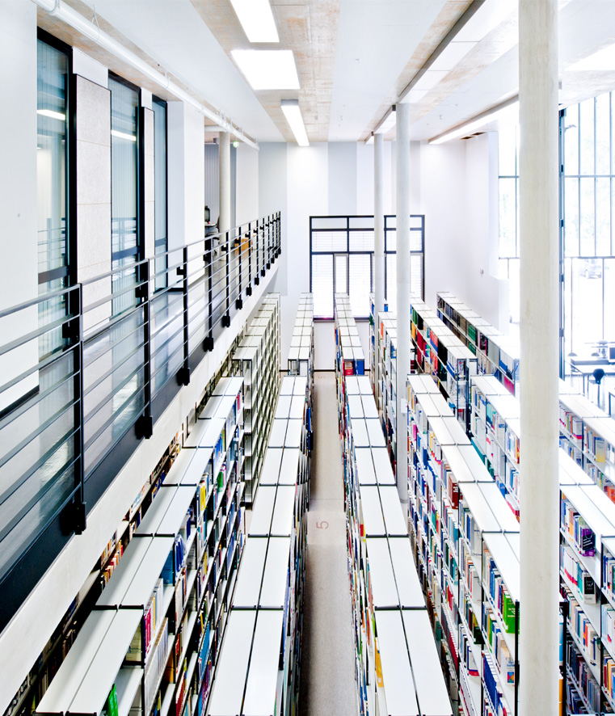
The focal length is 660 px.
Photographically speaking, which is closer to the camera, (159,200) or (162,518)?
(162,518)

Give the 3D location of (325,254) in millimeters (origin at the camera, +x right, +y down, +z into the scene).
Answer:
(350, -2030, 12945)

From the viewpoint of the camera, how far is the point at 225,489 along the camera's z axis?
495 cm

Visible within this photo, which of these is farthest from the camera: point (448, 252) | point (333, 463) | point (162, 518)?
point (448, 252)

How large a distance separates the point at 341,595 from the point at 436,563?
1177 millimetres

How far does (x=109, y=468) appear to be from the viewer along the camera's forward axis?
2.51m

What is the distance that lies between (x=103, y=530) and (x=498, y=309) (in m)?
9.77

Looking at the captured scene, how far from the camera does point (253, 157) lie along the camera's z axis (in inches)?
497

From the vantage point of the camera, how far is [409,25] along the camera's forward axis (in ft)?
15.6

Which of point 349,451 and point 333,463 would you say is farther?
point 333,463

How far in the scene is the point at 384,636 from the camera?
286cm

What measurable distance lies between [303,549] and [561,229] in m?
5.51

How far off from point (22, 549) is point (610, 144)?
11.8 m

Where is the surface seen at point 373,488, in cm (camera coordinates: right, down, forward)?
(43, 85, 426)

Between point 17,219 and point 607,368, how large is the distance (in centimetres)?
886

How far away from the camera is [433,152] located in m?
12.4

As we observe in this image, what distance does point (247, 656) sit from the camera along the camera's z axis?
280 cm

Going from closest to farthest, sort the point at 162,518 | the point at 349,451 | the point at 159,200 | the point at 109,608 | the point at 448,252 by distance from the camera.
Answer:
the point at 109,608, the point at 162,518, the point at 349,451, the point at 159,200, the point at 448,252

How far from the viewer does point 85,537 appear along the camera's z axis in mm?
2238

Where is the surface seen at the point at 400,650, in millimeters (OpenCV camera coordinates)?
(392, 1231, 2770)

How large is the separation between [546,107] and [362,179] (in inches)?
403

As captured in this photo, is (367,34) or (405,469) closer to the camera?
(367,34)

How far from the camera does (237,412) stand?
5.56 meters
